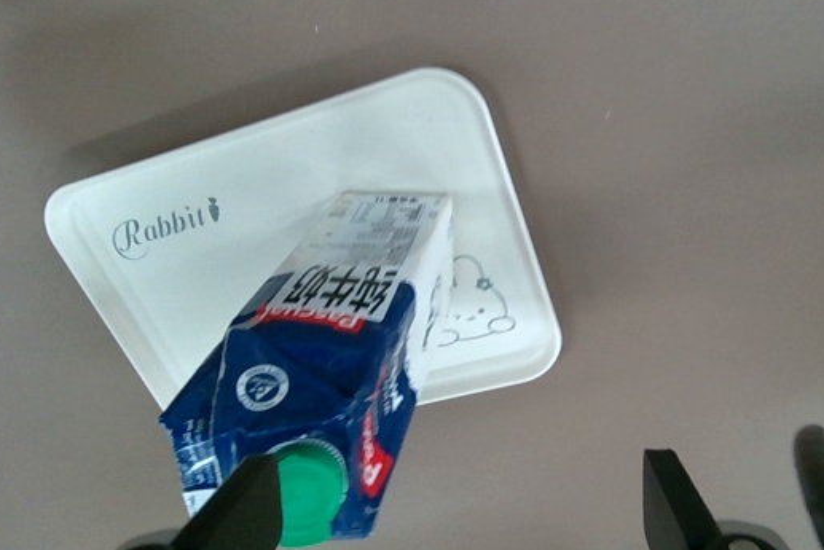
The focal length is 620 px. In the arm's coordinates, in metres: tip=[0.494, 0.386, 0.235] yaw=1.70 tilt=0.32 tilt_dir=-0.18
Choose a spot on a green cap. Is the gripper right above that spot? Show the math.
Green cap: pixel (309, 491)
Where the gripper would land: (519, 179)
Offset right in the picture ~ -0.054 m
Offset up in the picture ~ -0.034 m
Picture right, in the arm's axes = (cos(yaw), sin(yaw)) = (cos(1.70), sin(1.70)) = (-0.129, 0.992)
Picture up, in the arm's axes = (-sin(yaw), cos(yaw)) = (-0.992, -0.129)
Move = offset right * picture right + offset up * picture up = -0.054 * (-0.129, 0.992) + (-0.034) * (-0.992, -0.129) = (0.041, -0.049) m
Goal = tip + move = (0.494, 0.386) + (0.041, -0.049) = (0.535, 0.337) m
Distance to move = sqrt(0.041**2 + (-0.049)**2) = 0.064 m
Lined up (within 0.02 m)? 0.064 >= 0.02, so no
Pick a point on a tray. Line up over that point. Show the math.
Tray: pixel (309, 185)
Where the gripper would land: (519, 179)
Offset right in the picture ~ -0.131 m
Offset up in the picture ~ -0.005 m
Picture right, in the arm's axes = (cos(yaw), sin(yaw)) = (cos(1.70), sin(1.70)) = (-0.129, 0.992)
Picture up, in the arm's axes = (-sin(yaw), cos(yaw)) = (-0.992, -0.129)
Move = offset right * picture right + offset up * picture up = -0.131 * (-0.129, 0.992) + (-0.005) * (-0.992, -0.129) = (0.022, -0.129) m
Goal = tip + move = (0.494, 0.386) + (0.022, -0.129) = (0.516, 0.257) m
Distance to move = sqrt(0.022**2 + (-0.129)**2) = 0.131 m
Lined up before the move (within 0.02 m)? 0.131 >= 0.02, so no
